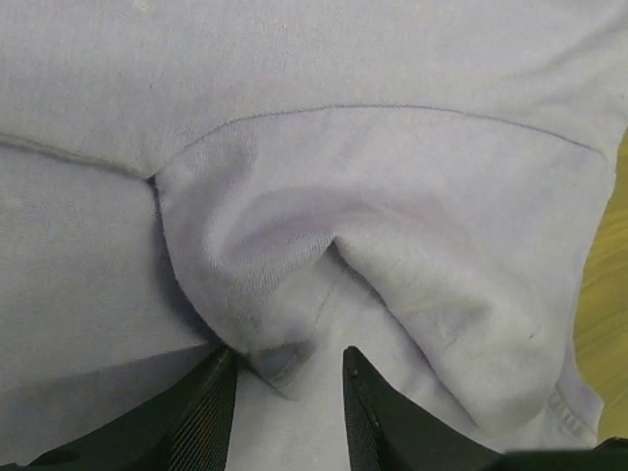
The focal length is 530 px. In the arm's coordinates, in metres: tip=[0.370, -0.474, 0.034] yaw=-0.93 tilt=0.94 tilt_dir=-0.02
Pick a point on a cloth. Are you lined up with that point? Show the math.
Cloth: pixel (377, 145)
Going straight down, the gripper lands at: (284, 360)
Gap right in the picture: about 0.040 m
Gap up in the picture: about 0.062 m
Picture right, in the arm's axes = (cos(yaw), sin(yaw)) = (cos(-0.93), sin(-0.93)) = (0.598, -0.802)
Picture up, in the arm's axes = (-sin(yaw), cos(yaw)) = (0.802, 0.598)
Move = gap right * picture right + gap up * picture up = 0.040 * (0.598, -0.802) + 0.062 * (0.802, 0.598) = (0.074, 0.005) m
New position = tip + move = (0.370, -0.474) + (0.074, 0.005) = (0.444, -0.469) m
Length of the move = sqrt(0.074^2 + 0.005^2) = 0.074 m
Lined up (within 0.02 m)? 0.074 >= 0.02, so no
